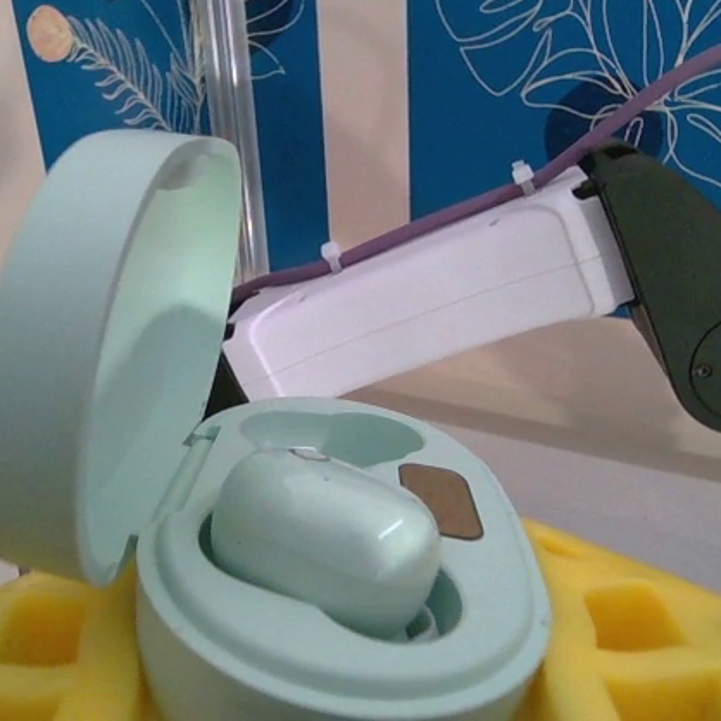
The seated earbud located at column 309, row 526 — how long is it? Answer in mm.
22 mm end to end.

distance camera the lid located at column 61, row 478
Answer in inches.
I'd say 2 in.

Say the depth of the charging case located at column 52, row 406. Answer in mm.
52 mm or so.

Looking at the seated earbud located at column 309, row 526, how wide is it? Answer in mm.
I'd estimate 13 mm.

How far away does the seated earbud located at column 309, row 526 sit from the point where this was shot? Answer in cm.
That's 6 cm.

